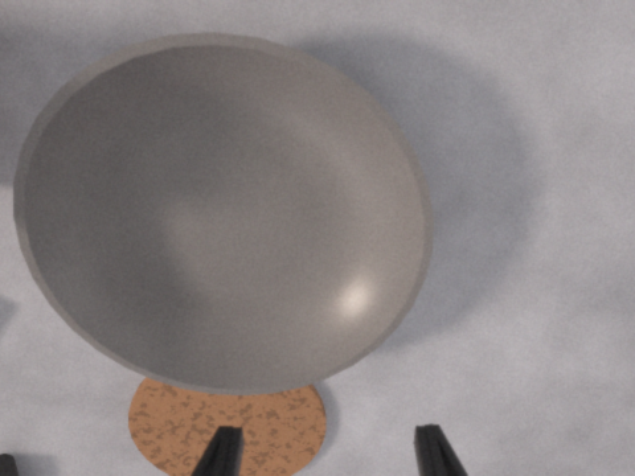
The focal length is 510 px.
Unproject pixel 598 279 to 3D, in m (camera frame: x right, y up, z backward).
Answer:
(0.112, -0.017, -0.200)

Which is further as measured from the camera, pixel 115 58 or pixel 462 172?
pixel 462 172

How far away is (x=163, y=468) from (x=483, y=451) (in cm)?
15.5

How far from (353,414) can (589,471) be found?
0.436 feet

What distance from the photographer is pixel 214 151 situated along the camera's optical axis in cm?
16.8

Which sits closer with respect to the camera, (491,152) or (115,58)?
(115,58)

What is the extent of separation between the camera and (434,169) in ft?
0.577

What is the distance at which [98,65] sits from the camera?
0.133m

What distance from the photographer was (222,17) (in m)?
0.151

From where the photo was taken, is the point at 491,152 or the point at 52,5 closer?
the point at 52,5

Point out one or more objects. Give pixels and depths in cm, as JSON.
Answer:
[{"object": "bowl", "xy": [222, 213], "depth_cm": 17.9}, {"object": "coaster", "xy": [195, 417], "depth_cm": 22.8}]

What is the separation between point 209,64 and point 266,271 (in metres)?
0.079

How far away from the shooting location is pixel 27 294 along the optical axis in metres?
0.199

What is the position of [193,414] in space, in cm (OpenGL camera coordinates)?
(-5.4, -7.8, -22.8)

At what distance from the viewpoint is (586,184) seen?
17.9 centimetres

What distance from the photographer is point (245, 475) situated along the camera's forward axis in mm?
249

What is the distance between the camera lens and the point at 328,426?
0.784 feet

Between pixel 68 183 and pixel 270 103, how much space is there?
0.219 ft
